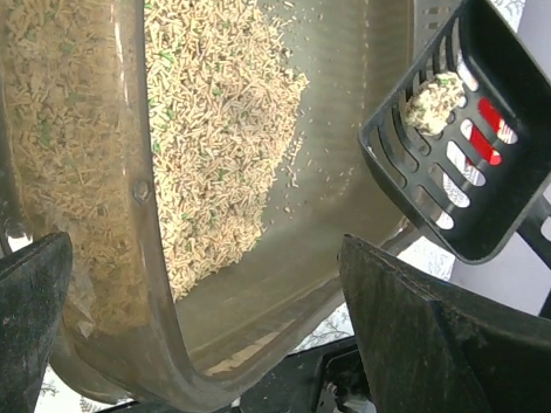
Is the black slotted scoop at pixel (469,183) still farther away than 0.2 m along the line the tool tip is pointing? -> nope
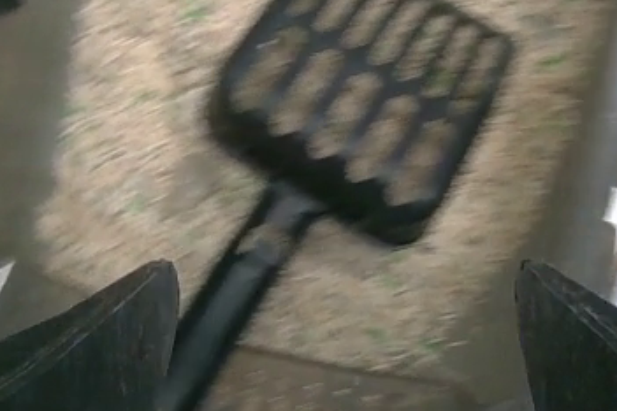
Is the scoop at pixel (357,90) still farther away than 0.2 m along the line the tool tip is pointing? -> nope
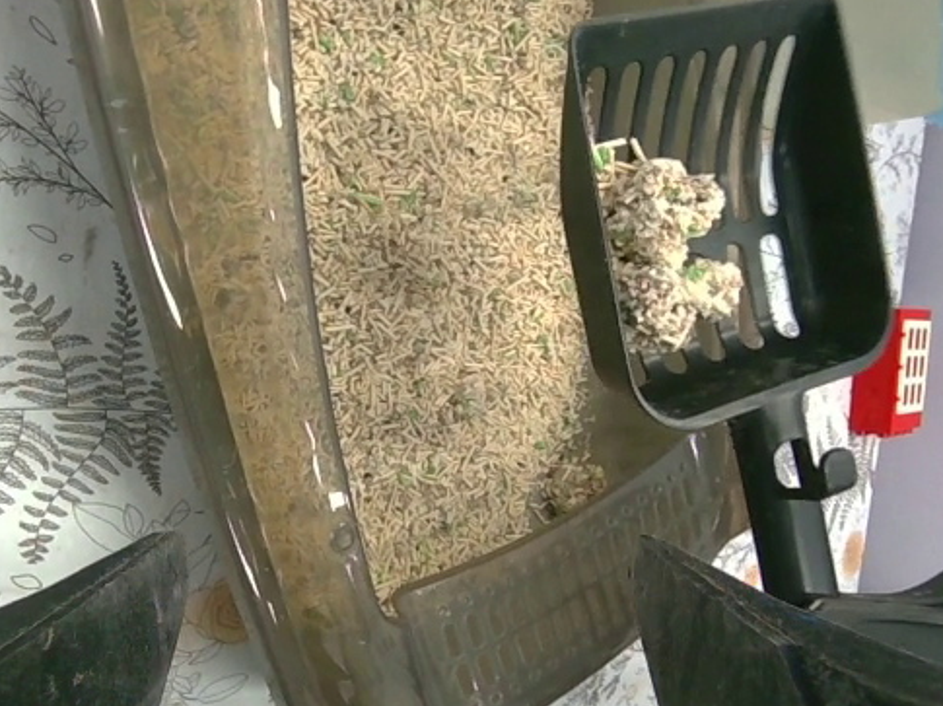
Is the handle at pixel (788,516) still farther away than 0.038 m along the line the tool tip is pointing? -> yep
